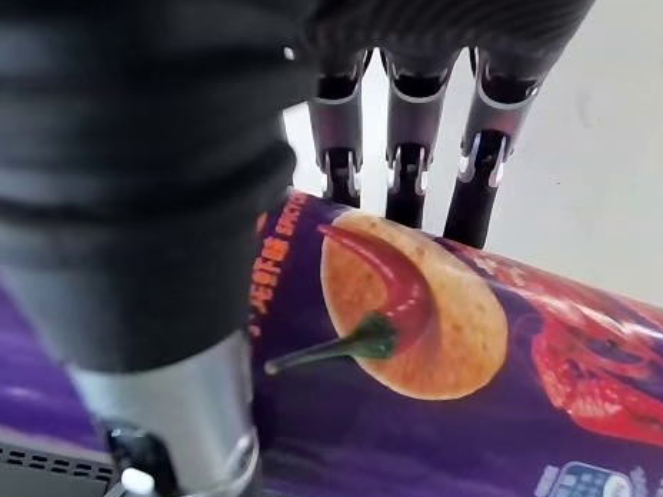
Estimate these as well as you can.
- nearer the camera? the surface at column 462, row 222 or the can at column 540, row 357
= can at column 540, row 357
- Please report the distance between the lens and the surface at column 509, row 414. Report lengths in inches.
= 3.4
- Nearer to camera: the surface at column 455, row 372, or the surface at column 112, row 427?
= surface at column 112, row 427
